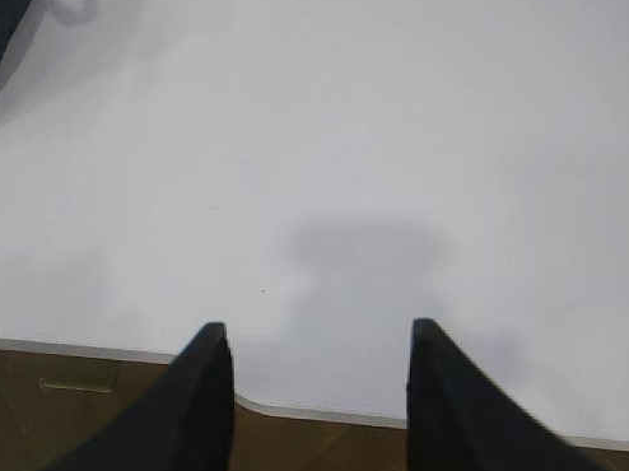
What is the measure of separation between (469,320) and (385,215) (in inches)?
3.53

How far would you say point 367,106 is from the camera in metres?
0.477

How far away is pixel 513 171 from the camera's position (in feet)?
1.449

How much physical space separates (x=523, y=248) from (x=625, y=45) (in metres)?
0.239

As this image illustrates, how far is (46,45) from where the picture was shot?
0.509 metres

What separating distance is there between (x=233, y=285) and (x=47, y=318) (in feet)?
0.361

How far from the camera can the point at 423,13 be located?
21.31 inches

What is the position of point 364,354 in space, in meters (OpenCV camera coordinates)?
(0.029, 0.069, 0.363)

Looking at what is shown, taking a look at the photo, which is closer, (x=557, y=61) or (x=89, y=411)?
(x=557, y=61)

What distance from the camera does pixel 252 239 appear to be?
40.7 cm

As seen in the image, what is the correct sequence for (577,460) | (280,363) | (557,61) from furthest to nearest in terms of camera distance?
(557,61), (280,363), (577,460)

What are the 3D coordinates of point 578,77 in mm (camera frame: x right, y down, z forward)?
(211, -127, 498)

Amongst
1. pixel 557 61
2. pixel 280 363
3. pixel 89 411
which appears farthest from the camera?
pixel 89 411

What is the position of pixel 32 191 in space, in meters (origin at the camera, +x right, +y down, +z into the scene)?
(-0.190, -0.030, 0.426)

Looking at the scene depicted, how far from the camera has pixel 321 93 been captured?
0.484 meters

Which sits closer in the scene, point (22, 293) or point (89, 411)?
point (22, 293)

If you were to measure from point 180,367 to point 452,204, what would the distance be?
0.348 meters

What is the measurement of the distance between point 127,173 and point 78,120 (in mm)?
67

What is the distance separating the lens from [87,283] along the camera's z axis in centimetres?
38.8

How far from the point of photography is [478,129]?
464 millimetres

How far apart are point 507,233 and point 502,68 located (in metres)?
0.164

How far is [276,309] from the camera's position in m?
0.378

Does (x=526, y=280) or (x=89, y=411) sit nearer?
(x=526, y=280)
